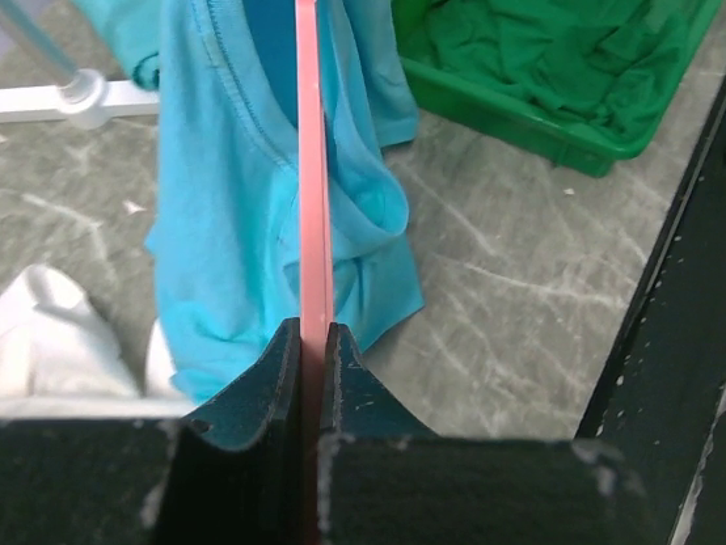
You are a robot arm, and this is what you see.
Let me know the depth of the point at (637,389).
35.9 centimeters
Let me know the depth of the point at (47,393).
34.9 centimeters
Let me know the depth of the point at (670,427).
34.7 centimeters
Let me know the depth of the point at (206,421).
7.8 centimeters
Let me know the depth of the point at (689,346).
36.5 centimeters
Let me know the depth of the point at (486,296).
39.8 centimeters
